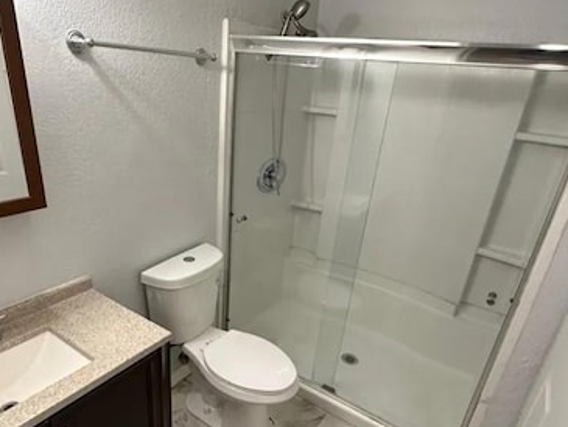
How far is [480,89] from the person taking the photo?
2.14m

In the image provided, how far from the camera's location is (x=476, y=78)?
2135mm

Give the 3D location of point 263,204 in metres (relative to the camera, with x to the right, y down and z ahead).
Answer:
(-0.13, -0.04, 2.38)

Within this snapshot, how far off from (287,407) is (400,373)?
68 centimetres

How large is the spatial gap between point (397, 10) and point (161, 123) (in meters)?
1.40

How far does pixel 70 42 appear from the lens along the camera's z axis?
1268 mm

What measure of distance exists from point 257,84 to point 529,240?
1529 mm

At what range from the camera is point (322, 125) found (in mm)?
2525

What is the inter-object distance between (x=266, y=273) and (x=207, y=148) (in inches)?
38.3

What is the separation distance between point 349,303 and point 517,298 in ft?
3.58

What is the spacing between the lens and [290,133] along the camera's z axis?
2446mm

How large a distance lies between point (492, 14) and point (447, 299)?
1.44 metres

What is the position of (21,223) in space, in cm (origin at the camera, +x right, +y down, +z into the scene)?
(-84, 4, 122)

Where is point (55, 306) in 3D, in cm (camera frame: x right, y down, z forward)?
(-83, 34, 136)

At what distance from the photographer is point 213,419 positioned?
1.83m

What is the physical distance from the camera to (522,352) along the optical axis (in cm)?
146

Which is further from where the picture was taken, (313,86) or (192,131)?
(313,86)

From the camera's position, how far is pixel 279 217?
8.36 feet

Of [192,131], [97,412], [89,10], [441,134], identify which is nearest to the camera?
[97,412]

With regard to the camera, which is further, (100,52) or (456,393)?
(456,393)

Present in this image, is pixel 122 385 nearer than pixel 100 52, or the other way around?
pixel 122 385

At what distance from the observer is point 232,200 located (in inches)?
82.5

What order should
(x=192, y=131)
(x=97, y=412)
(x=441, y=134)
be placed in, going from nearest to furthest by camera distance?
1. (x=97, y=412)
2. (x=192, y=131)
3. (x=441, y=134)
